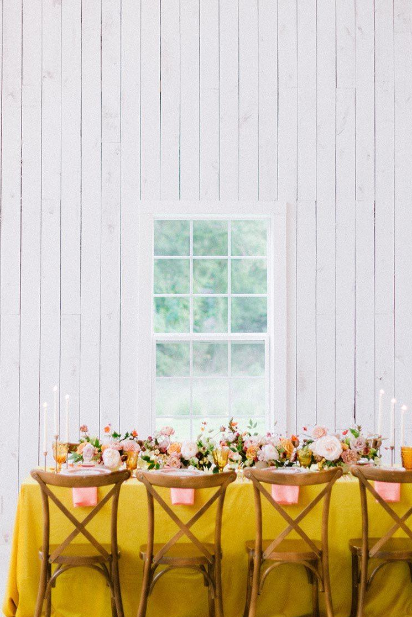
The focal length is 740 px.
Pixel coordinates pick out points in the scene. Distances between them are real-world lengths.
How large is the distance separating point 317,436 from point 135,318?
1.72m

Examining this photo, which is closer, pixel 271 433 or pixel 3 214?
pixel 271 433

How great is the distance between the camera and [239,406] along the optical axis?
17.3ft

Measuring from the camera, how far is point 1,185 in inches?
202

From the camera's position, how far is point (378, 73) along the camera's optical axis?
5220 mm

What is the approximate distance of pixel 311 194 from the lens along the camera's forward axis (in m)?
5.21

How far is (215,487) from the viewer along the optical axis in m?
3.69

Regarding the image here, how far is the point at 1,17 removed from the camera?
5.11 m

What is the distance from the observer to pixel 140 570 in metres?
3.72

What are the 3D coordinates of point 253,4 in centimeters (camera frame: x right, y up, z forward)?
(34, 216, 518)

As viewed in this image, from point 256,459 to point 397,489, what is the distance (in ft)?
2.39

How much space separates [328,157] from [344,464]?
230cm

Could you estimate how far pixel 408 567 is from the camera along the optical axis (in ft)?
12.4

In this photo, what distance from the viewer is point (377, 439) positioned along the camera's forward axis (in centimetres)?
399

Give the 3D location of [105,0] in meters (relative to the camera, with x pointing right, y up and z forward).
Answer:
(-0.71, 2.16, 5.14)

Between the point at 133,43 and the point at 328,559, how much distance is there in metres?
3.61

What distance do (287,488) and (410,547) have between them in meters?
0.66

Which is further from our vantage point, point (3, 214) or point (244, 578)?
point (3, 214)

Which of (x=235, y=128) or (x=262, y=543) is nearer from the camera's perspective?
(x=262, y=543)

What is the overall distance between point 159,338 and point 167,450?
1.39 m

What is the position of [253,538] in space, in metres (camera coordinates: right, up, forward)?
(0.24, -1.16, 3.75)
